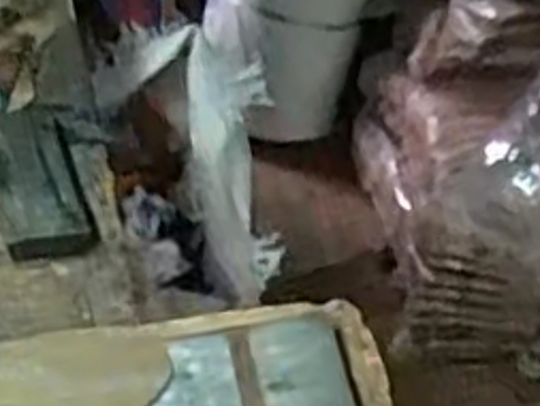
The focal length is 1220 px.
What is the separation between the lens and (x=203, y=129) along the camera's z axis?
3.977 feet

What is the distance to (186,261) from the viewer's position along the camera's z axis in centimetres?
121.7

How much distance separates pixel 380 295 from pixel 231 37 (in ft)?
2.17

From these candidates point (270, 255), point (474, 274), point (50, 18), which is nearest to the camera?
point (50, 18)

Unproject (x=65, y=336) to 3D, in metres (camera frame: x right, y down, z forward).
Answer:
(-0.105, 0.068, 0.614)

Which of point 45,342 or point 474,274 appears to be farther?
point 474,274

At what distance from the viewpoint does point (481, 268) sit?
1.85 meters

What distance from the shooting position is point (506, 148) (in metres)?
1.83

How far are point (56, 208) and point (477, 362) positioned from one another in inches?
48.02

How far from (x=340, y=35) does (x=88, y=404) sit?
173.8 cm

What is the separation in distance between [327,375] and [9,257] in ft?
0.77

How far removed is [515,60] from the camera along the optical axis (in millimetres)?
2077

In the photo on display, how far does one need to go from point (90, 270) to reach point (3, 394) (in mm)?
152

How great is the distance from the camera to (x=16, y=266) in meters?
0.72

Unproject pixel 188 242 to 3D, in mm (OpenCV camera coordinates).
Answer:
(-82, 40, 1227)

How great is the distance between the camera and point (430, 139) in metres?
2.10

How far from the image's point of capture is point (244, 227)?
1.18 m

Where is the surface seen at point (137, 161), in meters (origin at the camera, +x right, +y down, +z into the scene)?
(-0.134, -0.042, 1.225)

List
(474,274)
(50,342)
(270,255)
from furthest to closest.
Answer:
(474,274) → (270,255) → (50,342)

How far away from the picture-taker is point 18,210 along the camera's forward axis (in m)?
0.74

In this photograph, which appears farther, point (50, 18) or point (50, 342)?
point (50, 18)

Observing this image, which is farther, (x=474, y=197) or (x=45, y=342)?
(x=474, y=197)

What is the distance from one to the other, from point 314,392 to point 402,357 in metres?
1.29
